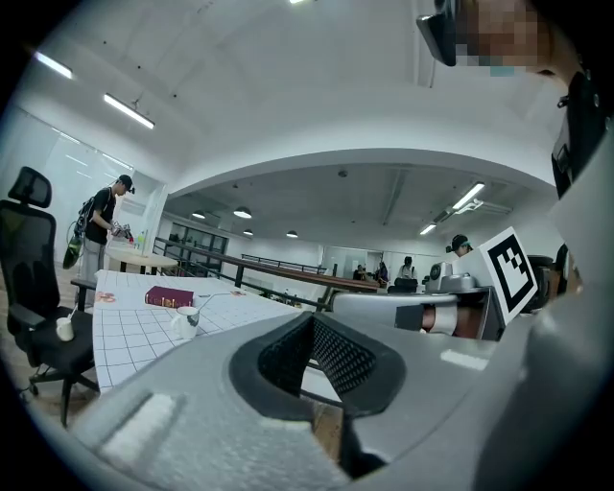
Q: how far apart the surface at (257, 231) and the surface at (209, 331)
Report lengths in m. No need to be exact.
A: 7.1 metres
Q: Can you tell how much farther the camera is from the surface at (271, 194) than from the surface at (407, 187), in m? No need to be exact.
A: 1.5 metres
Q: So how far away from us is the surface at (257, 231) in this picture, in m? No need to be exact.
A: 7.1 metres
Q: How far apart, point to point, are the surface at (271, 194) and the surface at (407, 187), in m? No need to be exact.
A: 4.1 metres
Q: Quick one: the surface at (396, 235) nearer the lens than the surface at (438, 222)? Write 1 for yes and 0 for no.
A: 0
